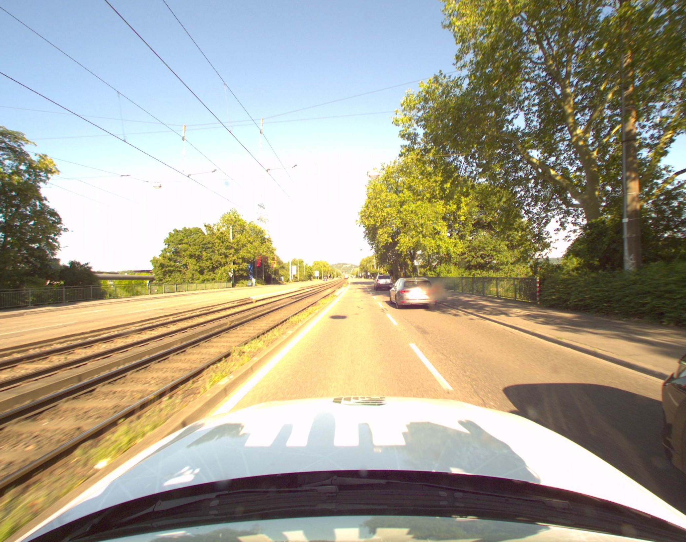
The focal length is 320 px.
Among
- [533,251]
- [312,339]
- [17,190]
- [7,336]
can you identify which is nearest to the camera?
[312,339]

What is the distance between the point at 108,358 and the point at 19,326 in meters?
9.90

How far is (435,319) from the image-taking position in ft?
35.8

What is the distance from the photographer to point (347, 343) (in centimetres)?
735

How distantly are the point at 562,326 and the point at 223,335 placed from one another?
9767 mm

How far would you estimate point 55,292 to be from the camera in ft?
93.3

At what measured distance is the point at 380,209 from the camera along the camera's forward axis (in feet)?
143

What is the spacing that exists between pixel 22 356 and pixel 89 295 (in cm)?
2398

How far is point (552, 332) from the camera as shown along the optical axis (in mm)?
7623

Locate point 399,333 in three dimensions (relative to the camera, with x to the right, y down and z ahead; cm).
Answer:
(156, 167, 867)

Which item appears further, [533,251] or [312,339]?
[533,251]

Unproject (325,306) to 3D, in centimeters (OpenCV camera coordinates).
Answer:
(-81, 174, 1582)

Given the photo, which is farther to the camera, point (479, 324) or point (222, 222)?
point (222, 222)

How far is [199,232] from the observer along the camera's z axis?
5724cm

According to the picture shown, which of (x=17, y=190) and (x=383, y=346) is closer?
(x=383, y=346)

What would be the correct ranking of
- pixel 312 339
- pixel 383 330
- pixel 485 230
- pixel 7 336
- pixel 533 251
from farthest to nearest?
pixel 485 230
pixel 533 251
pixel 7 336
pixel 383 330
pixel 312 339

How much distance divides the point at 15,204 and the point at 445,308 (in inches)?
1307

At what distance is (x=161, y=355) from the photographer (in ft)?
23.7

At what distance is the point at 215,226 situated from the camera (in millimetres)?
67604

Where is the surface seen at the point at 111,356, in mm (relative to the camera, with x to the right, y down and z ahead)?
(-5342, 1961, 7682)

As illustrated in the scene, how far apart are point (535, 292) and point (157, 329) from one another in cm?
1558

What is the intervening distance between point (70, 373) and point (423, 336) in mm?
7194

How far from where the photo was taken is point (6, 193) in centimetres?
2561
